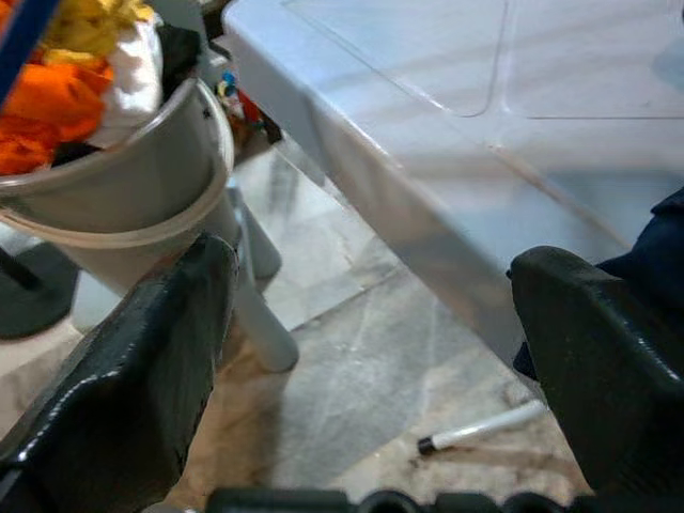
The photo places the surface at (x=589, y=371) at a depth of 73 millimetres.
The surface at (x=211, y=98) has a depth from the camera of 629 millimetres.
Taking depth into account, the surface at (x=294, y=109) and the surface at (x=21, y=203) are 380 millimetres apart.
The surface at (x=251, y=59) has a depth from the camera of 242 millimetres.
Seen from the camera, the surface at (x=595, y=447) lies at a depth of 71 millimetres.
